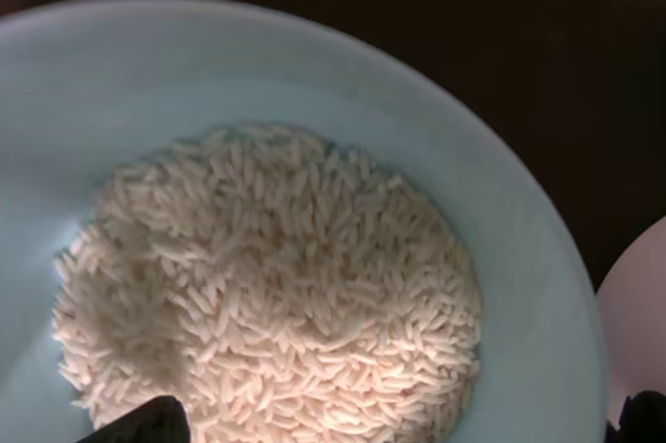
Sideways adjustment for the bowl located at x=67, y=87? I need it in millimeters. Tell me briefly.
From here, 49 millimeters to the left.
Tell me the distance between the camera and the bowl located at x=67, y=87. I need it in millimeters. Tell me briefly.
Close to 72 millimeters.
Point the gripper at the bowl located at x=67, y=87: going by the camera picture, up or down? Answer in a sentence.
I'd say up.
